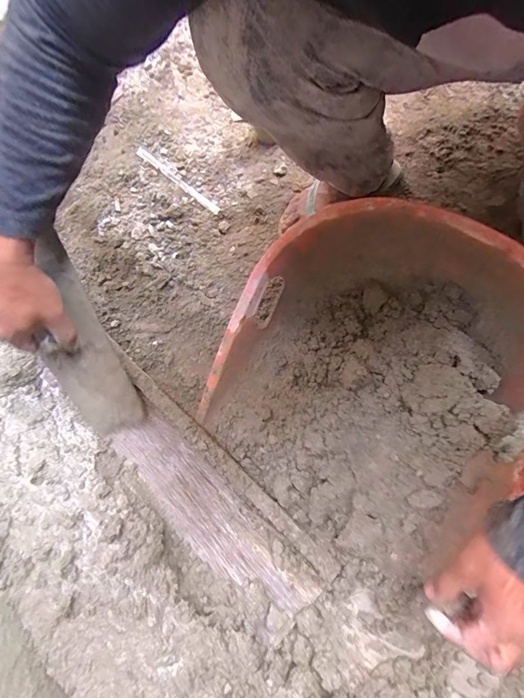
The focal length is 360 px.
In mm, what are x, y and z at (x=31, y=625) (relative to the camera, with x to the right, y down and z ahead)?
(-285, 342, 443)

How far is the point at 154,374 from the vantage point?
1.913 feet

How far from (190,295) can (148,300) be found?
72mm

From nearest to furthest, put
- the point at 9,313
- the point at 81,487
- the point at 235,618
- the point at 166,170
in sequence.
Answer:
the point at 9,313, the point at 235,618, the point at 81,487, the point at 166,170

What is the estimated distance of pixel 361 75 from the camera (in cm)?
30.1

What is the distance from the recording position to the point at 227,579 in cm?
47.8

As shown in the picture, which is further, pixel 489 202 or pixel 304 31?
pixel 489 202

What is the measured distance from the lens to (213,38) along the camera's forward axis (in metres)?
0.258

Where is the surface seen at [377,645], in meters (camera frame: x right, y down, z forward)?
(0.145, 0.371, 0.449)

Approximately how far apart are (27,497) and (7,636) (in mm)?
157

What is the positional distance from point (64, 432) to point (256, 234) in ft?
1.498

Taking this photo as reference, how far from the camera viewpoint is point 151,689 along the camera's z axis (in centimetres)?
41.4

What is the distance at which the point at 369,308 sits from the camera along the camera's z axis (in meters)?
0.561

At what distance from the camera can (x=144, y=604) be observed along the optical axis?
1.436 ft

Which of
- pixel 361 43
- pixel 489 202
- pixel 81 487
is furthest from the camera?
pixel 489 202

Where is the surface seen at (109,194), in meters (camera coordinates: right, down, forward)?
(-0.294, -0.297, 0.691)

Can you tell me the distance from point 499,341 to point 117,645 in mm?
622

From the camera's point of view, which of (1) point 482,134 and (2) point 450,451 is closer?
(2) point 450,451

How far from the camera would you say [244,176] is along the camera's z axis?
69.2cm

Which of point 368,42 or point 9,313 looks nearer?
point 368,42

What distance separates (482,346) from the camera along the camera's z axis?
1.685ft

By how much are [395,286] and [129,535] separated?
0.524m

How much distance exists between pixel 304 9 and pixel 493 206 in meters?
0.522
